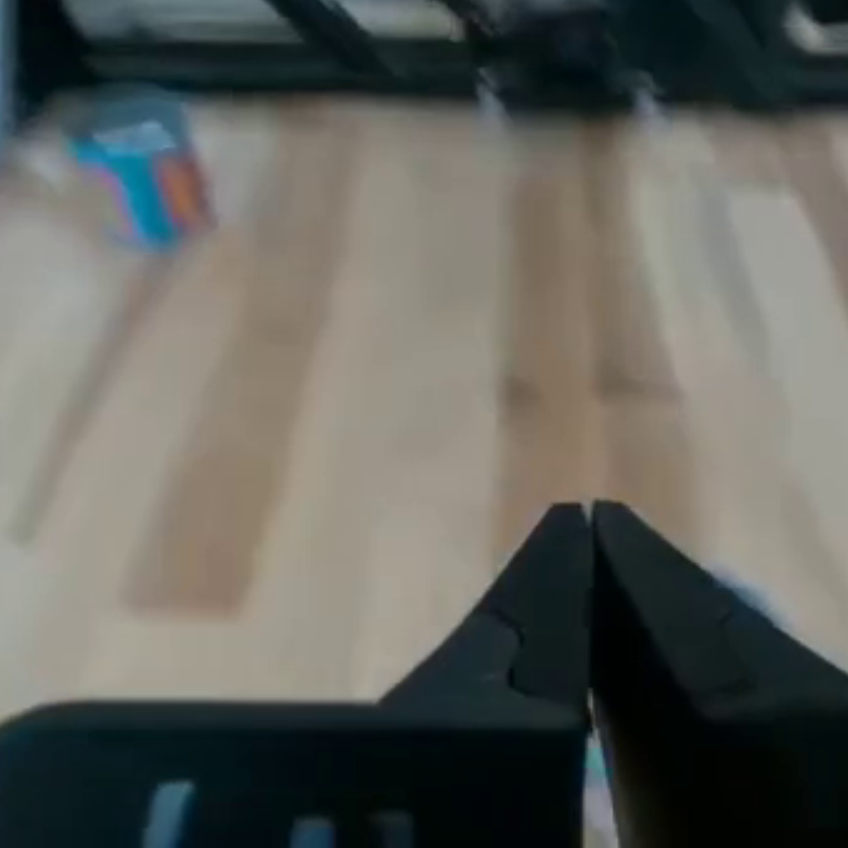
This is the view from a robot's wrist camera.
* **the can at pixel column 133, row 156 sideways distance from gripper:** left 19.9 cm
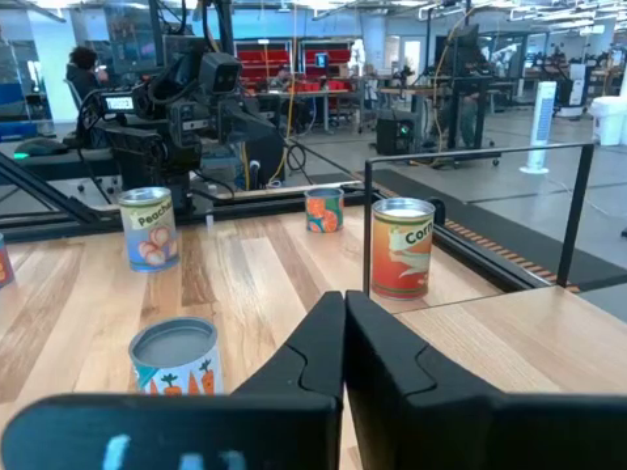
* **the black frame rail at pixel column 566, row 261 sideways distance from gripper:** right 23.4 cm
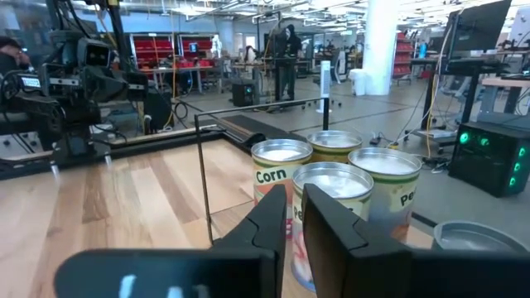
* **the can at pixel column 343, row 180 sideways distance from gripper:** right 5.2 cm
